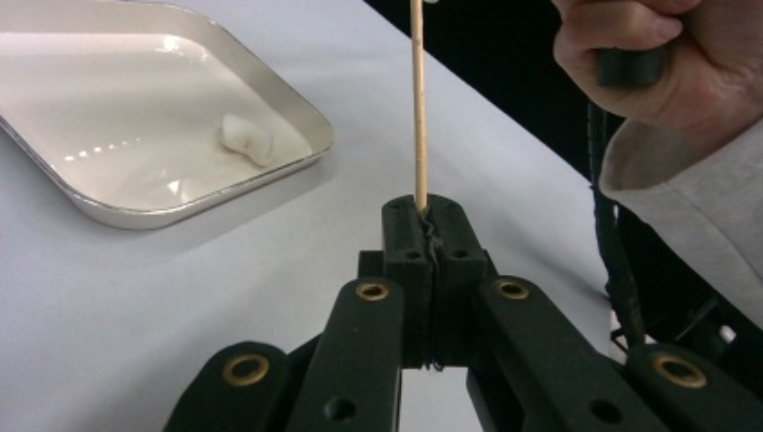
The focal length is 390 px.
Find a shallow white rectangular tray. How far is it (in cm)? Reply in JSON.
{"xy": [128, 76], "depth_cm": 21.9}
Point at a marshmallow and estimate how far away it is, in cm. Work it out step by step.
Position in the image: (245, 137)
Edges: (222, 128), (272, 153)
Size in pixels = sqrt((272 - 222)^2 + (153 - 128)^2) = 56 px
Real size ≈ 3.2 cm
Depth = focal length * real size / size in pixels = 390 * 3.2 / 56 = 22.3 cm
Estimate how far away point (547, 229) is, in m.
0.351
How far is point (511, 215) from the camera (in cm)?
33.6
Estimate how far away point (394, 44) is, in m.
0.491
